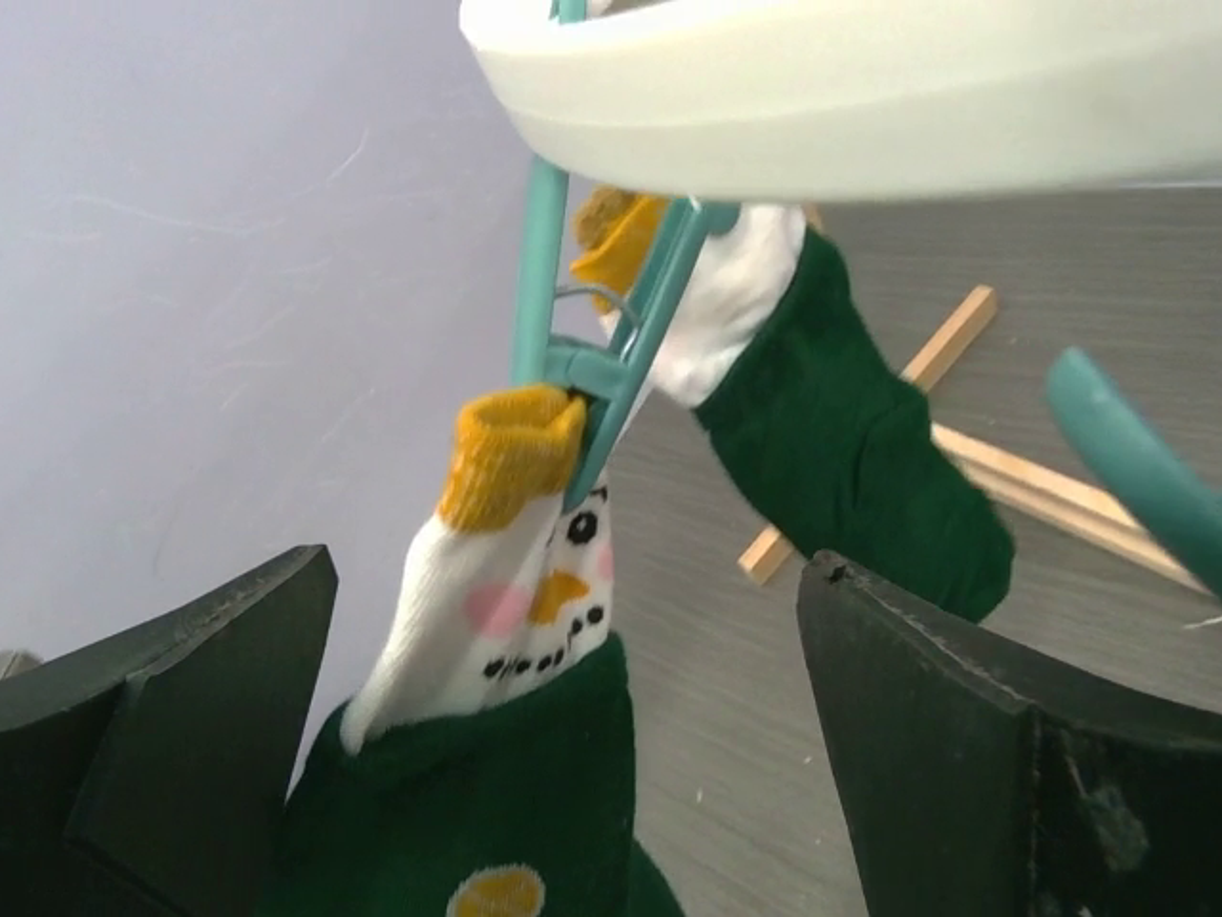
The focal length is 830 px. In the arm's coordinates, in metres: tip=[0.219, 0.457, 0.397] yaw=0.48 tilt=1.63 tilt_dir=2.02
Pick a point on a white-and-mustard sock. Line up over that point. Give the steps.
White-and-mustard sock: pixel (503, 616)
Where the gripper would land: (557, 568)
Offset right in the image: about -0.006 m
Offset up in the image: about -0.012 m
Image right, in the arm's axes = (cos(yaw), sin(yaw)) = (cos(0.48), sin(0.48)) = (0.887, 0.462)
Image up, in the arm's axes = (-sin(yaw), cos(yaw)) = (-0.462, 0.887)
Move = offset right * image right + offset up * image up = -0.006 * (0.887, 0.462) + (-0.012) * (-0.462, 0.887) = (0.000, -0.013) m
New position = tip + move = (0.219, 0.457) + (0.000, -0.013) = (0.219, 0.444) m
Length of the move = sqrt(0.000^2 + (-0.013)^2) = 0.013 m
Already lined up (within 0.02 m)? 0.013 < 0.02, so yes
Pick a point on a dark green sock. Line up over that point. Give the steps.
Dark green sock: pixel (463, 822)
Where the gripper would land: (557, 568)
Offset right in the image: about -0.029 m
Offset up in the image: about -0.034 m
Image right, in the arm's axes = (cos(yaw), sin(yaw)) = (cos(0.48), sin(0.48)) = (0.887, 0.462)
Image up, in the arm's axes = (-sin(yaw), cos(yaw)) = (-0.462, 0.887)
Move = offset right * image right + offset up * image up = -0.029 * (0.887, 0.462) + (-0.034) * (-0.462, 0.887) = (-0.010, -0.044) m
New position = tip + move = (0.219, 0.457) + (-0.010, -0.044) = (0.209, 0.413) m
Length of the move = sqrt((-0.010)^2 + (-0.044)^2) = 0.045 m
Already lined up (within 0.02 m)? 0.045 >= 0.02, so no
